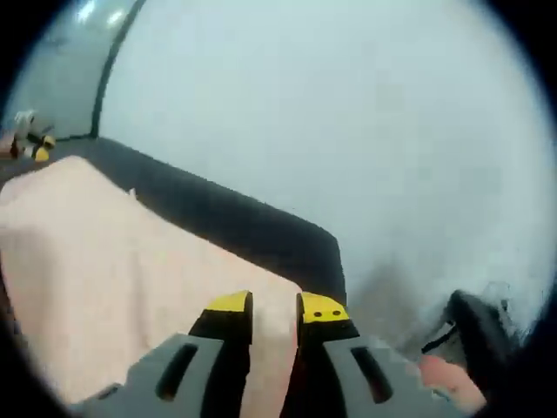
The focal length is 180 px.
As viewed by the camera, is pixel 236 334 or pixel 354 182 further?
pixel 354 182

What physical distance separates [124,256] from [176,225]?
0.395ft

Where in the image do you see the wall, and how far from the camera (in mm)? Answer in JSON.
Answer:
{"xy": [348, 113], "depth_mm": 403}

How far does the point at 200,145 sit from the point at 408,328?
119.2 cm

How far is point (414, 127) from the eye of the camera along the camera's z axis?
0.37m

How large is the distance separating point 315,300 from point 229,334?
53 mm

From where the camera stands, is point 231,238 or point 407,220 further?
point 407,220

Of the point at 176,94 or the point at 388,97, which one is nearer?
the point at 388,97

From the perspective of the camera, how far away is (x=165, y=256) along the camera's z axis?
0.20 metres

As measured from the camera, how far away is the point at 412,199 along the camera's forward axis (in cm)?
43.5

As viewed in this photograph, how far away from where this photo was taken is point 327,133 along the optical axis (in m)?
0.43

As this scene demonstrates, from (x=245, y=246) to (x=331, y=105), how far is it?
39.2cm

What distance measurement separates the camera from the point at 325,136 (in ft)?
1.44

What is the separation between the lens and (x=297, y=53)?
36.5 centimetres

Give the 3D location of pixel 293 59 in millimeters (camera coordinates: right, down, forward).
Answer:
(41, -401, 375)

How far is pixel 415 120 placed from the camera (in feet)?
1.18

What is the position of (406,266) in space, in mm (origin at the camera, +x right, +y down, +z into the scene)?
(443, 197, 500)

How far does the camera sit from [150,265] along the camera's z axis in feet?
0.57
